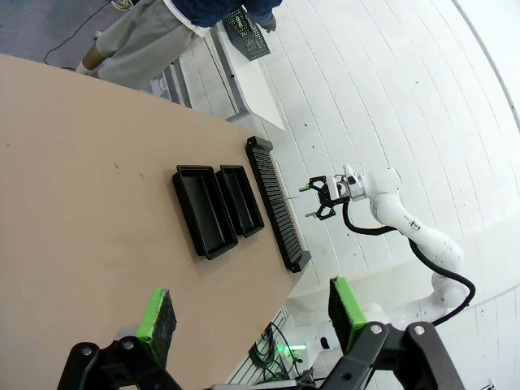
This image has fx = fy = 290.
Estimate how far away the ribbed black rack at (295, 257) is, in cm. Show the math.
Physical span ≈ 47.7 cm
Opposite edges: (254, 137), (301, 269)
Span in the image = √((301 − 254)² + (269 − 137)²) = 140 px
Distance from the camera = focal length × physical span / span in the image = 290 × 47.7 / 140 = 98.8 cm
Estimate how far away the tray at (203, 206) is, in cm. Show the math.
Physical span ≈ 19.0 cm
Opposite edges: (189, 165), (220, 254)
Span in the image = √((220 − 189)² + (254 − 165)²) = 94 px
Distance from the camera = focal length × physical span / span in the image = 290 × 19.0 / 94 = 58.6 cm
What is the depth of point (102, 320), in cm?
31.4
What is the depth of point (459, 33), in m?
1.62
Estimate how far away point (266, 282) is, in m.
0.79
